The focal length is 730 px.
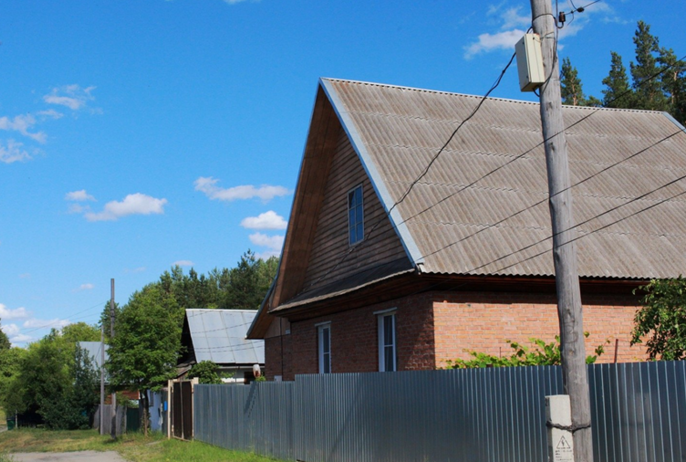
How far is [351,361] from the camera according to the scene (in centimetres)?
1632

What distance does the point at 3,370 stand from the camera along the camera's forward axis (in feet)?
236

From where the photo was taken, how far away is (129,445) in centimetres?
2490

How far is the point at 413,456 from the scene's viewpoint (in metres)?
10.6

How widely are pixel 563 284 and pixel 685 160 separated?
1257cm

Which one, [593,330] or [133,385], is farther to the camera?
[133,385]

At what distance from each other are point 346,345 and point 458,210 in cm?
425

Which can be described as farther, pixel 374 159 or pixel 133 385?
pixel 133 385

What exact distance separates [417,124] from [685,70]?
27378mm

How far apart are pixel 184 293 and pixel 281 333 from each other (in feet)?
197

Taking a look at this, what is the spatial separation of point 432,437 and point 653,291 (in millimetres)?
3569

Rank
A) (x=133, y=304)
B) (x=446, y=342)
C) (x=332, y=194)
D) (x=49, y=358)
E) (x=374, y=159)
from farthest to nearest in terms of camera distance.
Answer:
(x=49, y=358), (x=133, y=304), (x=332, y=194), (x=374, y=159), (x=446, y=342)

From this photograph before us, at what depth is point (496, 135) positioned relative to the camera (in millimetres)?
17850

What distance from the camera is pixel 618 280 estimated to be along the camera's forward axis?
13600 mm

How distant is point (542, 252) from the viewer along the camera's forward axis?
45.1ft

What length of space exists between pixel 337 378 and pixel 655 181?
30.2 feet

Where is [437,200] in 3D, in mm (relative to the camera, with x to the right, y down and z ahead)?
(1878, -602, 14616)

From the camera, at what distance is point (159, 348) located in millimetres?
28534

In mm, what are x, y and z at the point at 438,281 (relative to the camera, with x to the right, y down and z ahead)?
(1670, 880, 12887)

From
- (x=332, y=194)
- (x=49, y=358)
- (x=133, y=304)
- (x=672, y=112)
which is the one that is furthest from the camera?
(x=49, y=358)

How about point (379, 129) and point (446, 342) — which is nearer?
point (446, 342)

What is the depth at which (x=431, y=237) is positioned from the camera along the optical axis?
43.8ft

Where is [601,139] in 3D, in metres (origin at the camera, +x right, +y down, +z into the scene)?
(6.52, -2.30, 18.86)
